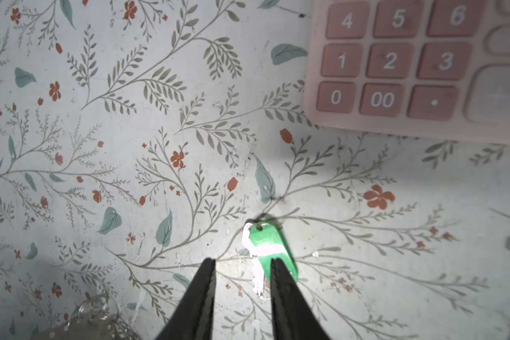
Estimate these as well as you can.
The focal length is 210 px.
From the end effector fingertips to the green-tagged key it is 47 millimetres.
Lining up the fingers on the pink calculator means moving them 87 millimetres to the right and 82 millimetres up.
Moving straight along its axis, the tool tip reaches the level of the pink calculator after 41 millimetres.
